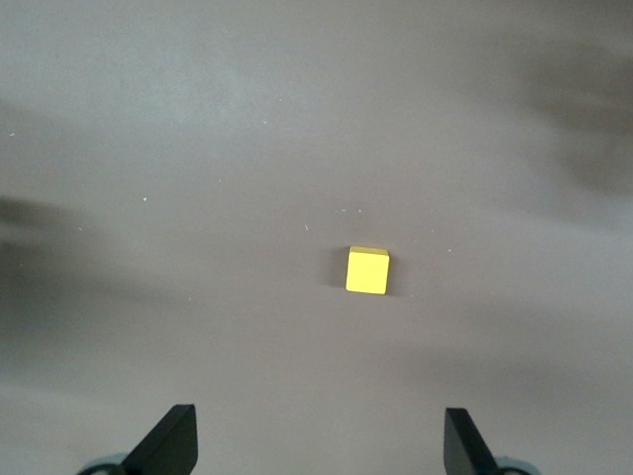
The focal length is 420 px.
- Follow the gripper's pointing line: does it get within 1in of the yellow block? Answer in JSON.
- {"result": false}
